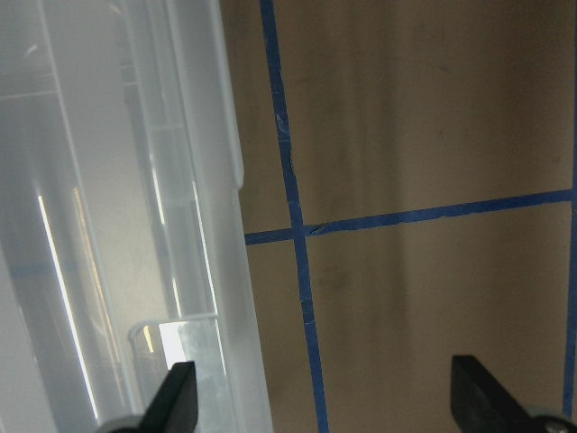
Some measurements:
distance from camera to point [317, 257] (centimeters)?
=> I'd say 35.7 centimeters.
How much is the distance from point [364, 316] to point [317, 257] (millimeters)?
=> Around 70 millimeters.
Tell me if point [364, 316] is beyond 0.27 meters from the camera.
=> yes
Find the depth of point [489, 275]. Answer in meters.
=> The depth is 0.367 meters.
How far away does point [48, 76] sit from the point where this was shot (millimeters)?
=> It's roughly 309 millimeters from the lens.
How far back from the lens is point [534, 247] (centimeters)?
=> 36.2 centimeters, roughly.
